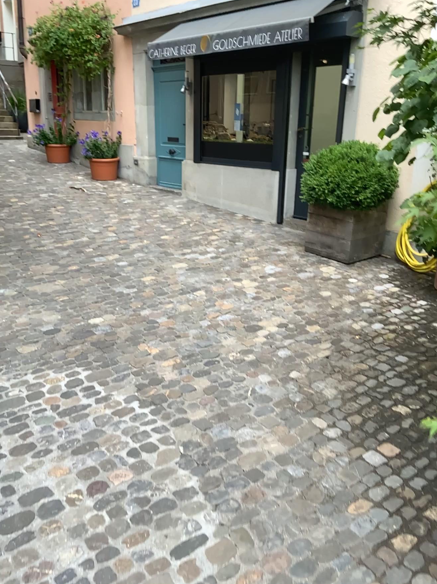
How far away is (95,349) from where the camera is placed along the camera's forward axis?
3.42 metres

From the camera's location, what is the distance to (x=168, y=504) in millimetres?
2165

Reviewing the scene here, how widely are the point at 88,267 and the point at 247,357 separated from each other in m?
2.14

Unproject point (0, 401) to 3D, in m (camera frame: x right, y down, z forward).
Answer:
(-1.15, 0.58, 2.83)

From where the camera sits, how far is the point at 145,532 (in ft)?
6.65

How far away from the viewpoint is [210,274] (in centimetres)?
486

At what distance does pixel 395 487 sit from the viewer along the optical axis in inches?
91.3

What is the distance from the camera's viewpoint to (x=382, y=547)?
6.61 ft

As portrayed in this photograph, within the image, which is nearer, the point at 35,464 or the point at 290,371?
the point at 35,464

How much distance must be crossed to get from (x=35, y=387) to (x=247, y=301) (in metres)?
1.87

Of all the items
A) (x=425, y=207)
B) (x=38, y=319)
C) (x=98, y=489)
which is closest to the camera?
(x=425, y=207)

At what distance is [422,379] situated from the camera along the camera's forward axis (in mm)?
3197

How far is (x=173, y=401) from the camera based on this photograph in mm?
2897

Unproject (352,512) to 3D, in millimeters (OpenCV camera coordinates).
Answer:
(545, 891, 2171)

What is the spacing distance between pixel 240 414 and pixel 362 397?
2.38 ft

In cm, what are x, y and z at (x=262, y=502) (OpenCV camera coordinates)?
(18, 87, 221)

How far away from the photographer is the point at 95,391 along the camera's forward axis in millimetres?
2946

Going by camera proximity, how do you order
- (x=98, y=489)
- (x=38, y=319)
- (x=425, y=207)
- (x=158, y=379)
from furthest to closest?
(x=38, y=319), (x=158, y=379), (x=98, y=489), (x=425, y=207)

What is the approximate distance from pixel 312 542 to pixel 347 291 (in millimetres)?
2840

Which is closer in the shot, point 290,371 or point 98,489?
point 98,489

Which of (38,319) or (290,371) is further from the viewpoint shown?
(38,319)

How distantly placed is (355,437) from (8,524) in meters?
1.61

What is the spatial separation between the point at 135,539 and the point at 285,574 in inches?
22.0
